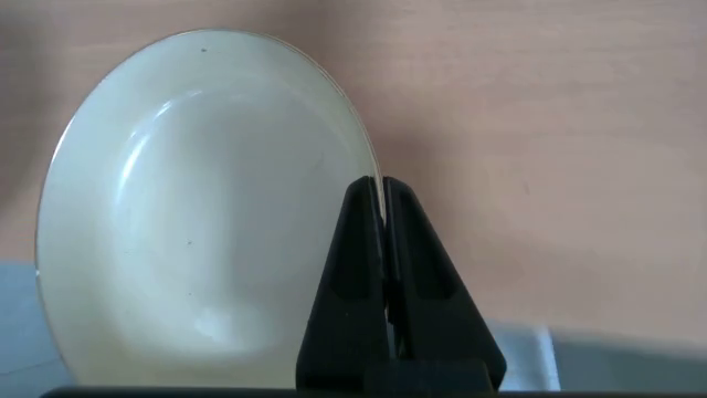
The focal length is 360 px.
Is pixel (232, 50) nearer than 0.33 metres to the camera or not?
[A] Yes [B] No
[A]

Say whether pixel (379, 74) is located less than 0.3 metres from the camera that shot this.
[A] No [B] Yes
[B]

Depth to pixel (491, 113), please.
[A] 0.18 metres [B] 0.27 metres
[A]

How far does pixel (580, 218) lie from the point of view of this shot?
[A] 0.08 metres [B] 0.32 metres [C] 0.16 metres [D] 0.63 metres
[C]

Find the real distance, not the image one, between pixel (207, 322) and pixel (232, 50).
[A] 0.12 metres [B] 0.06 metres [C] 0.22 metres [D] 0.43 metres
[A]

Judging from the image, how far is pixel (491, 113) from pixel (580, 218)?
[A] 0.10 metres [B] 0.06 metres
[B]

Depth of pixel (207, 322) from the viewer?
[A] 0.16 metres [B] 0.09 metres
[A]

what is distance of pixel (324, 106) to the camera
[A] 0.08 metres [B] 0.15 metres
[B]

